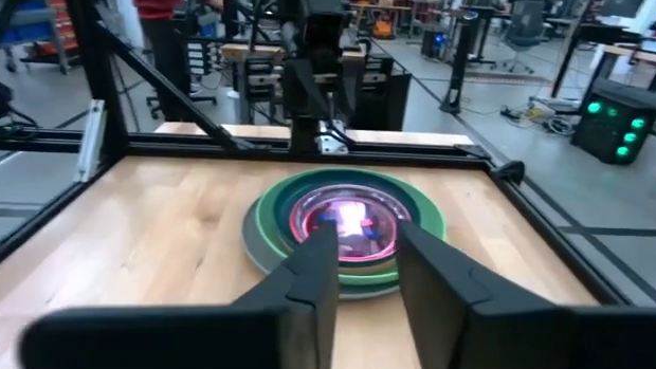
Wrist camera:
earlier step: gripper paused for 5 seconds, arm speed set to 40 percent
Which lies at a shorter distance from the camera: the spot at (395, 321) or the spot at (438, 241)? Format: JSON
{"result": "spot at (438, 241)"}

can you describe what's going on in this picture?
a dark gripper is reaching over a light wooden tabletop with a pile of round dishes in the middle, including green, grey and see-through pink ones. a black frame runs around the tabletop, and another robot arm is on the far side. behind it is a busy workspace with chairs, cables and a person standing in the back.

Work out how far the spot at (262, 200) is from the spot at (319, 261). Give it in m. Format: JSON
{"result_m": 0.404}

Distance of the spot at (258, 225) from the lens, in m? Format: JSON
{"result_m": 0.421}

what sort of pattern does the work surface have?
pale wood grain

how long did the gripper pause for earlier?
the gripper paused for 5 seconds.

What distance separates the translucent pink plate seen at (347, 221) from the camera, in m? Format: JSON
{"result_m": 0.452}

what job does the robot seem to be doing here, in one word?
stacking

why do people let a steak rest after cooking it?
resting helps the meat hold onto its juices when you cut it.

